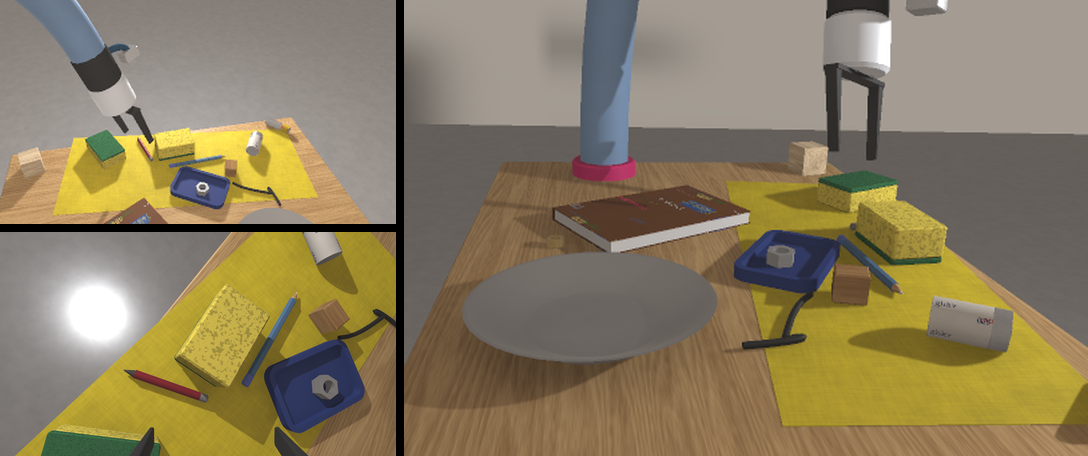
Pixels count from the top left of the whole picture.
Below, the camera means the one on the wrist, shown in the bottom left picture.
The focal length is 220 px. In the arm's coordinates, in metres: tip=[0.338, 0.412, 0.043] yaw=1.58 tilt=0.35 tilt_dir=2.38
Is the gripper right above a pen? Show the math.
Pen: at (167, 385)
Going straight down, the gripper lands at: (190, 417)
Gap right in the image: about -0.026 m
Gap up in the image: about 0.034 m
Image right, in the arm's axes = (cos(yaw), sin(yaw)) = (cos(1.58), sin(1.58)) = (-0.009, 1.000)
Image up, in the arm's axes = (-sin(yaw), cos(yaw)) = (-1.000, -0.009)
Move = gap right * image right + gap up * image up = -0.026 * (-0.009, 1.000) + 0.034 * (-1.000, -0.009) = (-0.034, -0.026) m
Target = tip + move = (0.338, 0.412) + (-0.034, -0.026) = (0.304, 0.386) m
Length of the move = sqrt((-0.034)^2 + (-0.026)^2) = 0.043 m
Lined up (within 0.02 m)? 0.043 >= 0.02, so no
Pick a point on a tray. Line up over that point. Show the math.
Tray: at (298, 388)
Going straight down, the gripper lands at: (190, 417)
Gap right in the image: about 0.135 m
Gap up in the image: about 0.029 m
Image right, in the arm's axes = (cos(yaw), sin(yaw)) = (cos(1.58), sin(1.58)) = (-0.009, 1.000)
Image up, in the arm's axes = (-sin(yaw), cos(yaw)) = (-1.000, -0.009)
Move = gap right * image right + gap up * image up = 0.135 * (-0.009, 1.000) + 0.029 * (-1.000, -0.009) = (-0.030, 0.135) m
Target = tip + move = (0.338, 0.412) + (-0.030, 0.135) = (0.308, 0.547) m
Length of the move = sqrt((-0.030)^2 + 0.135^2) = 0.138 m
Lined up already (within 0.02 m)? 0.138 >= 0.02, so no
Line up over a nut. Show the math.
Nut: at (329, 386)
Going straight down, the gripper lands at: (190, 417)
Gap right in the image: about 0.176 m
Gap up in the image: about 0.030 m
Image right, in the arm's axes = (cos(yaw), sin(yaw)) = (cos(1.58), sin(1.58)) = (-0.009, 1.000)
Image up, in the arm's axes = (-sin(yaw), cos(yaw)) = (-1.000, -0.009)
Move = gap right * image right + gap up * image up = 0.176 * (-0.009, 1.000) + 0.030 * (-1.000, -0.009) = (-0.032, 0.176) m
Target = tip + move = (0.338, 0.412) + (-0.032, 0.176) = (0.306, 0.588) m
Length of the move = sqrt((-0.032)^2 + 0.176^2) = 0.179 m
Lined up already (within 0.02 m)? 0.179 >= 0.02, so no
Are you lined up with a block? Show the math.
Block: at (329, 317)
Going straight down, the gripper lands at: (190, 417)
Gap right in the image: about 0.168 m
Gap up in the image: about 0.115 m
Image right, in the arm's axes = (cos(yaw), sin(yaw)) = (cos(1.58), sin(1.58)) = (-0.009, 1.000)
Image up, in the arm's axes = (-sin(yaw), cos(yaw)) = (-1.000, -0.009)
Move = gap right * image right + gap up * image up = 0.168 * (-0.009, 1.000) + 0.115 * (-1.000, -0.009) = (-0.117, 0.167) m
Target = tip + move = (0.338, 0.412) + (-0.117, 0.167) = (0.221, 0.579) m
Length of the move = sqrt((-0.117)^2 + 0.167^2) = 0.204 m
Lined up (within 0.02 m)? 0.204 >= 0.02, so no
